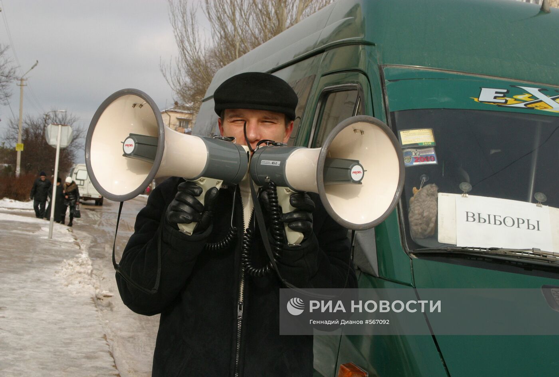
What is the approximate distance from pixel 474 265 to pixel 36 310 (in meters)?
5.21

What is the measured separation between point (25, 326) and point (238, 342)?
424 centimetres

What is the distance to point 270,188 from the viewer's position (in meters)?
1.81

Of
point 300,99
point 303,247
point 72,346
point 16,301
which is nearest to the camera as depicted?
point 303,247

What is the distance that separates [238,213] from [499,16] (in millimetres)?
1955

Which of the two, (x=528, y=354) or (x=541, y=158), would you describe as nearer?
(x=528, y=354)

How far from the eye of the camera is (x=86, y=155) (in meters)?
1.87

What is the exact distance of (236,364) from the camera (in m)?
1.89

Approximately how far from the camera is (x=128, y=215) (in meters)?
21.7

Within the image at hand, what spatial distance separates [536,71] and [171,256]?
6.83 feet

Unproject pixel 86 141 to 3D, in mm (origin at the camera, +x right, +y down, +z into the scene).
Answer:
(-630, -153, 1871)

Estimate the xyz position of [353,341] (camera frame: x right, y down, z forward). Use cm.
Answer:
(30, 62, 233)

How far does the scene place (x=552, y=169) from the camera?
8.36 feet

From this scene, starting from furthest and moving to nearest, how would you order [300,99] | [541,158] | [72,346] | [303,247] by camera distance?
[72,346], [300,99], [541,158], [303,247]

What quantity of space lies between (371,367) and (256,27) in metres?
18.3

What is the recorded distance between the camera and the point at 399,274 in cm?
221

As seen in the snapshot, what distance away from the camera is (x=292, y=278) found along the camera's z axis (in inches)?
75.0

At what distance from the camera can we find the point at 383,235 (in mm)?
2350

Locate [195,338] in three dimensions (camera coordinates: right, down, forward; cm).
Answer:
(-29, 51, 194)

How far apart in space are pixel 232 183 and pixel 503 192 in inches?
49.5

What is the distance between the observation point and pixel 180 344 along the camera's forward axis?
6.48 feet

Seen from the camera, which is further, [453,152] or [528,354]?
[453,152]

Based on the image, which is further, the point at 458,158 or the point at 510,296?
the point at 458,158
